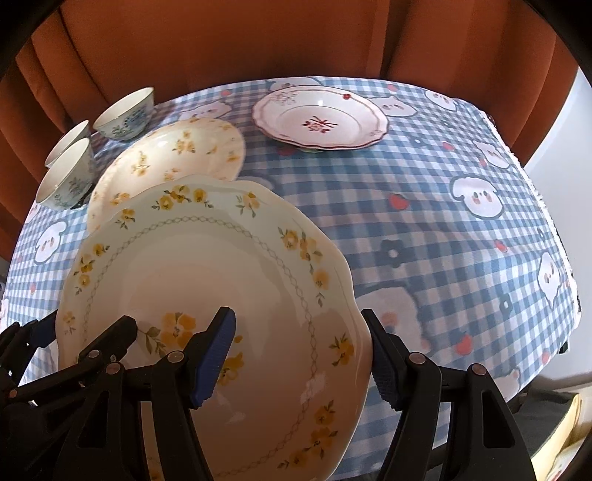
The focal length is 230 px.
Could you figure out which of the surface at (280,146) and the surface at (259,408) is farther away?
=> surface at (280,146)
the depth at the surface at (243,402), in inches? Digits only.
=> 4.1
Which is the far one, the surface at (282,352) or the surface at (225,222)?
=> surface at (225,222)
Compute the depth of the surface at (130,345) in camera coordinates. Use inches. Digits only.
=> 4.3
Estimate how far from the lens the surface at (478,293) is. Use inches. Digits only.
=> 7.0
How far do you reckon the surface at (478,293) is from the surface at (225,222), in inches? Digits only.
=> 9.7
